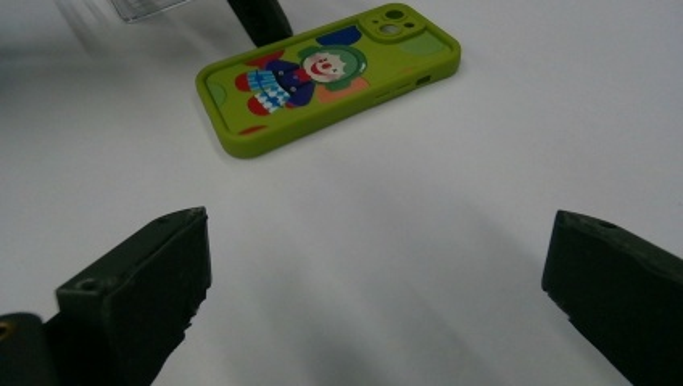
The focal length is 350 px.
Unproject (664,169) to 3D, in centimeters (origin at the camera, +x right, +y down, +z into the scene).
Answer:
(15.0, -1.1, 16.2)

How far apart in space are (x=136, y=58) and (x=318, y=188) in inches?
7.18

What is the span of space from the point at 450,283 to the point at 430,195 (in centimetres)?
4.3

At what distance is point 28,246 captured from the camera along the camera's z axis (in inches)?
6.39

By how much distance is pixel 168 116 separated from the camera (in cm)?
20.9

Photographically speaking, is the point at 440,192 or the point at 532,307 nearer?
the point at 532,307

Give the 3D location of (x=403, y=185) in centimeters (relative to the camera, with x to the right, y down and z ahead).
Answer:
(3.0, -0.3, 16.7)

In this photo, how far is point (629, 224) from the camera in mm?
147

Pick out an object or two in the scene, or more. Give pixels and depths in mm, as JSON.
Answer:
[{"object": "green case", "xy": [331, 76], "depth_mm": 203}]

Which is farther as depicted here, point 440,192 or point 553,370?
point 440,192

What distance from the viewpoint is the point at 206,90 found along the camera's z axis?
7.96 inches

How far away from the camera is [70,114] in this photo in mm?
217

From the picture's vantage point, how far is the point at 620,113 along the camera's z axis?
18.5cm

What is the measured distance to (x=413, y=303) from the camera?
13.4 centimetres

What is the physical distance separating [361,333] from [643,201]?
0.136 m

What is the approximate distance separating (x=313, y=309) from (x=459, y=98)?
0.142 m

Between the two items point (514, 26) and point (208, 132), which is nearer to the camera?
point (208, 132)

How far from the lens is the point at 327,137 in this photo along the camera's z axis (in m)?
0.189
